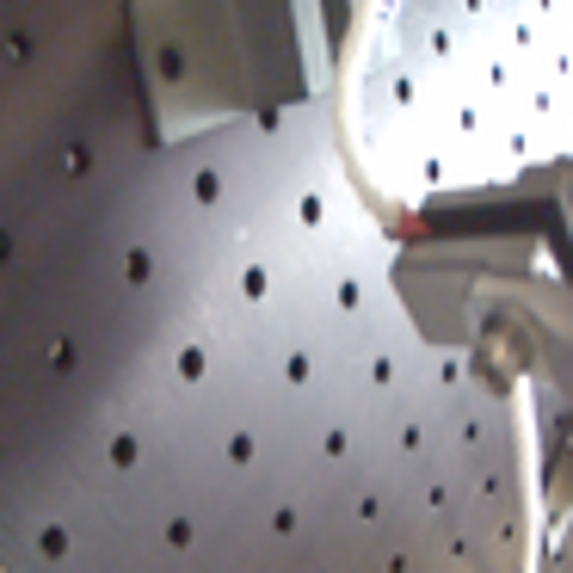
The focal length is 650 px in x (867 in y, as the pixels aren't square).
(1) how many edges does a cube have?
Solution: 12 edges
(2) Quick check: how far is pixel 157,132 from the fixture seen at 237,33?
Solution: 3.0 centimetres
(3) how far between pixel 249,378 and pixel 286,77
Solution: 6.4 centimetres
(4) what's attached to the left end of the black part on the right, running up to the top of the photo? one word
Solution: Cable
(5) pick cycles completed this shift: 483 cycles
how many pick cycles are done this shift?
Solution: 483 cycles have been completed this shift.
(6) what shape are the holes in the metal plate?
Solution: The holes are round.
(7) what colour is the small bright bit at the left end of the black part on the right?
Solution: It's red.
